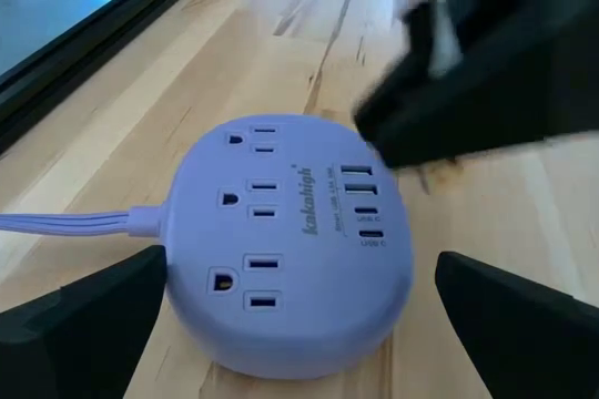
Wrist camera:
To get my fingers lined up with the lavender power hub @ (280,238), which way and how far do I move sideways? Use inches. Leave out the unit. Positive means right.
-0.3

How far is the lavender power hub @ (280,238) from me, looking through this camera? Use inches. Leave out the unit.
4.5

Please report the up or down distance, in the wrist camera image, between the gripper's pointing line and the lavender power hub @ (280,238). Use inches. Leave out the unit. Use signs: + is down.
-0.2

